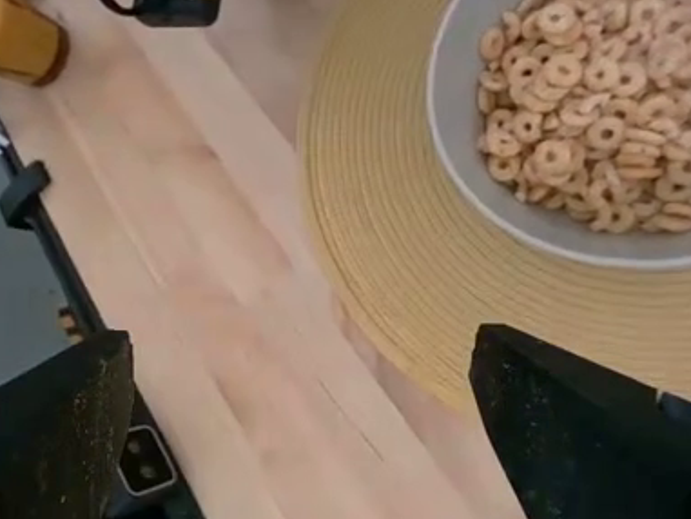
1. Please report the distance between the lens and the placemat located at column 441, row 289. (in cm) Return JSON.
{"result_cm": 34.6}
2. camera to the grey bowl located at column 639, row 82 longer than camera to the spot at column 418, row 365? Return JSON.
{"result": false}
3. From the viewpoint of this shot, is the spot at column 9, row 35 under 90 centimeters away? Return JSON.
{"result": true}
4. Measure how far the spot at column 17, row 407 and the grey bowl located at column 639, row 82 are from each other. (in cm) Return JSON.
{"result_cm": 28.4}
